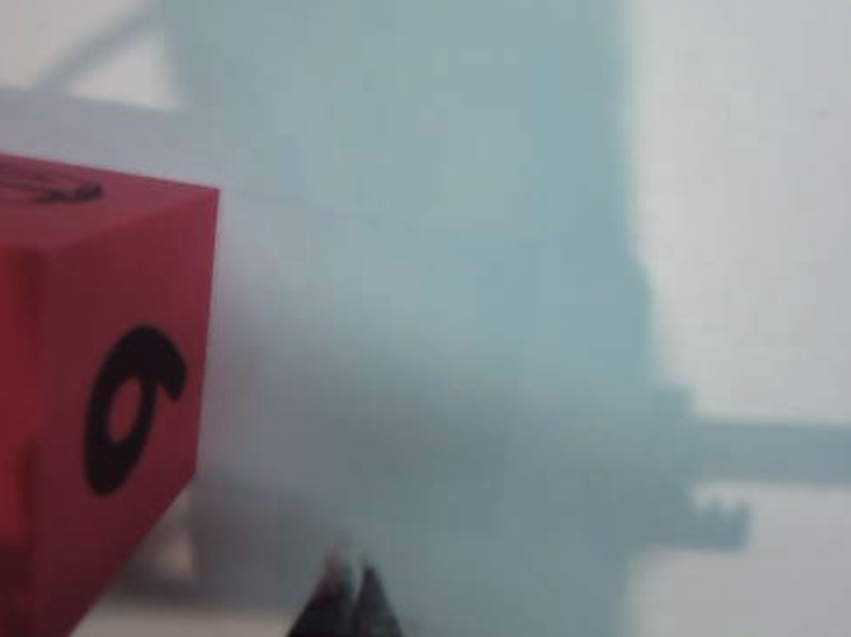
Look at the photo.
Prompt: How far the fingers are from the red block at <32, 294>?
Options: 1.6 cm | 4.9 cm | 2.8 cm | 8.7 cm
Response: 4.9 cm

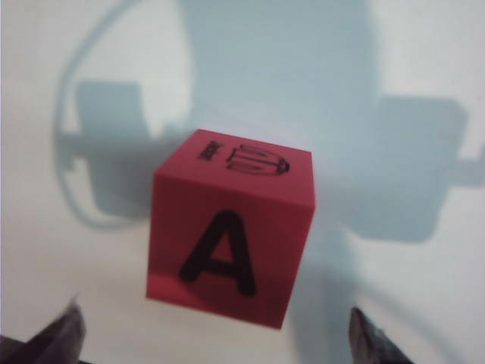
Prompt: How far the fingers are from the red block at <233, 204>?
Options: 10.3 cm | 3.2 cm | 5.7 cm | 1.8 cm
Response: 3.2 cm

